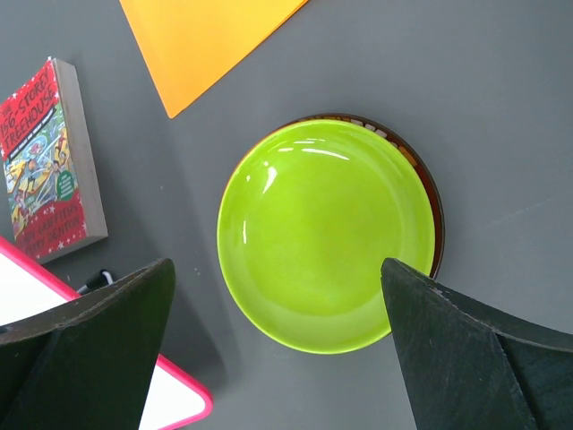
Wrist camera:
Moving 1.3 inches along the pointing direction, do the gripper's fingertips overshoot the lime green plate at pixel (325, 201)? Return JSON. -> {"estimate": false}
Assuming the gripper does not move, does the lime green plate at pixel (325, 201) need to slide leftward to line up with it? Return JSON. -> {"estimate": true}
